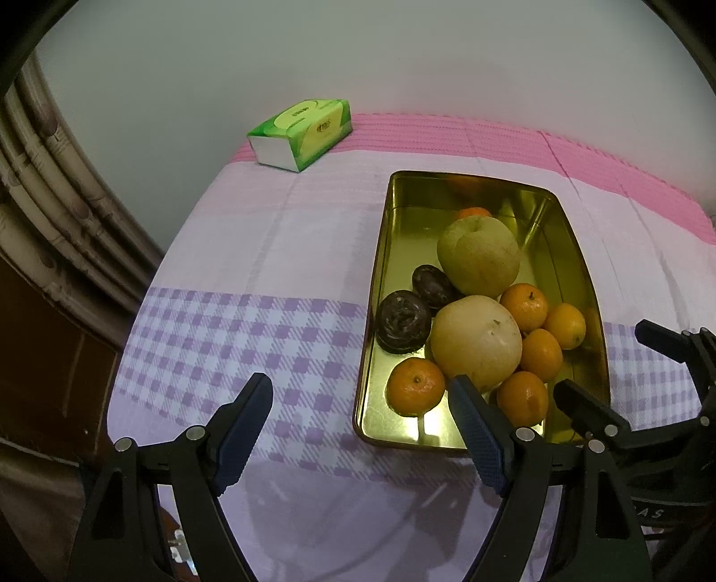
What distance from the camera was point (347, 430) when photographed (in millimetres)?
185

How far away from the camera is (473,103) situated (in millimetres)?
360

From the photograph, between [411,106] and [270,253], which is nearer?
[270,253]

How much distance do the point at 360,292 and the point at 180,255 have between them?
0.24 metres

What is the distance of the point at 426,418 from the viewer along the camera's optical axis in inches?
7.13

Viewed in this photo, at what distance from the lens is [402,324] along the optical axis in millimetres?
192

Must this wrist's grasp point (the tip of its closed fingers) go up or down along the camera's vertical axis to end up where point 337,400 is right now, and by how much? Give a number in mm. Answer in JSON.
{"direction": "down", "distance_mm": 37}

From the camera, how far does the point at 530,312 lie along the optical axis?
0.587 feet

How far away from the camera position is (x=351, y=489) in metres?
0.16

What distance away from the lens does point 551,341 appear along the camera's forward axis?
0.17 meters

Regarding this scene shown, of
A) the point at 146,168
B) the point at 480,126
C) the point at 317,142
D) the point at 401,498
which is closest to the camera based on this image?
the point at 401,498

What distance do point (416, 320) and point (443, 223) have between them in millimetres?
130

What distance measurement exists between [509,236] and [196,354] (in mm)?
288

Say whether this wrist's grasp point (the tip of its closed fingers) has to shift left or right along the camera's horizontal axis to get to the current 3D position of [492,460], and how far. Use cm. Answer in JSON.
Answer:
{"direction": "right", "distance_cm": 4.0}

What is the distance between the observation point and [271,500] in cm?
16.2

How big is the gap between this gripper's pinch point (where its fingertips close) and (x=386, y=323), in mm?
71

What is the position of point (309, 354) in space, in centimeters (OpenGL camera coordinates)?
(-4.0, -4.0, -21.5)

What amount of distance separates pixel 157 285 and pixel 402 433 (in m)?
0.32

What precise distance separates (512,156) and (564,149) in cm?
15.0

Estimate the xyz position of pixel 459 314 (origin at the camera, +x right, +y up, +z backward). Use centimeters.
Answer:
(6.5, -0.7, -17.1)

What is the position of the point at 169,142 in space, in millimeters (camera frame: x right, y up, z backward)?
(-469, 397, -471)

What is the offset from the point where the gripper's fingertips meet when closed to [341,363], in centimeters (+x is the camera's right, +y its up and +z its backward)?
(-1.4, -1.1, -7.9)

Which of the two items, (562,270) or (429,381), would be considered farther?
(562,270)

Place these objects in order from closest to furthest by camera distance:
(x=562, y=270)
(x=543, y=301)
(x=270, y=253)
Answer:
(x=543, y=301)
(x=562, y=270)
(x=270, y=253)

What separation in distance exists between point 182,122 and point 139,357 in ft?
1.74

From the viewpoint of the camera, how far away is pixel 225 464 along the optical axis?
6.4 centimetres
